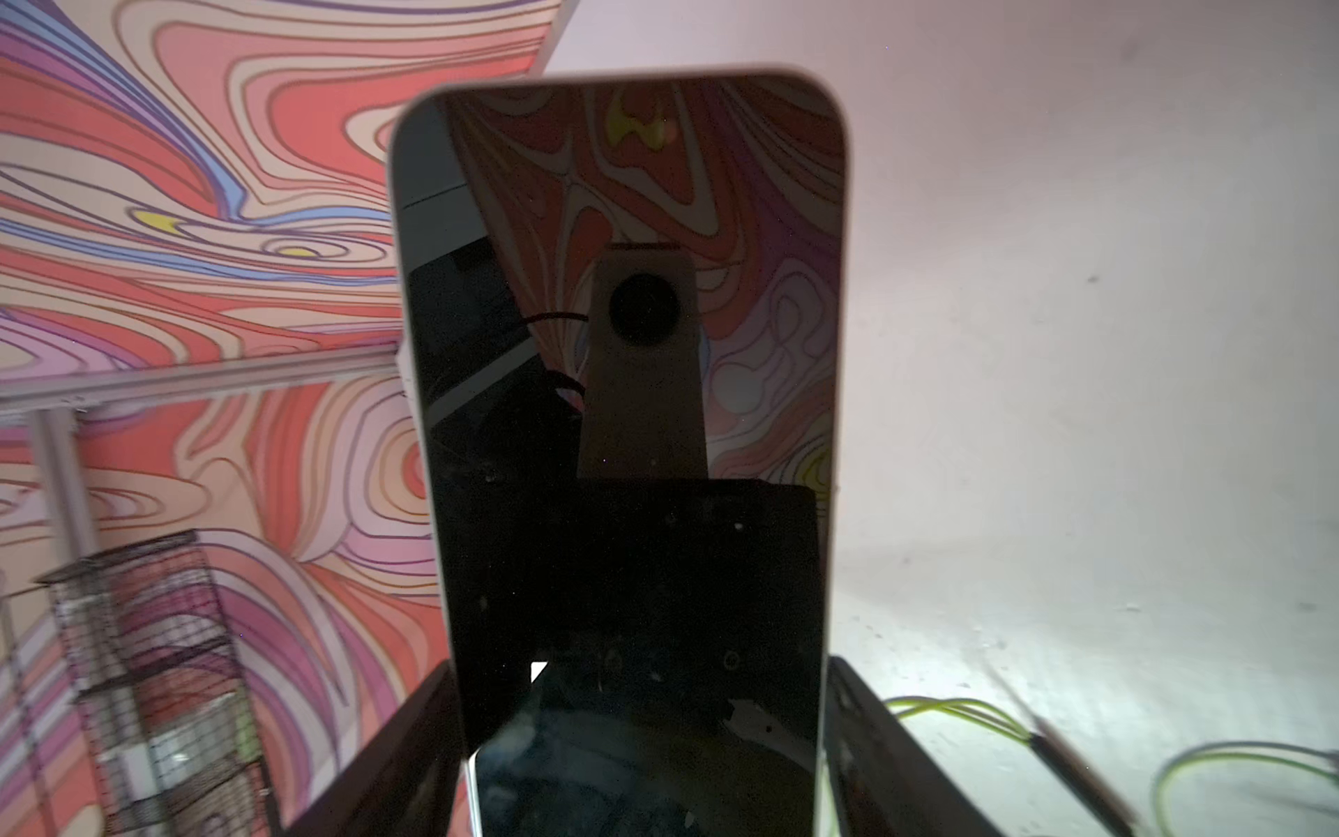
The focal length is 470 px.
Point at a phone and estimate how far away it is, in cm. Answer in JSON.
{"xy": [621, 219], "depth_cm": 8.2}
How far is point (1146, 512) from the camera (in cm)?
15.6
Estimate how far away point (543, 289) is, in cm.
8.5
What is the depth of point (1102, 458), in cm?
16.2
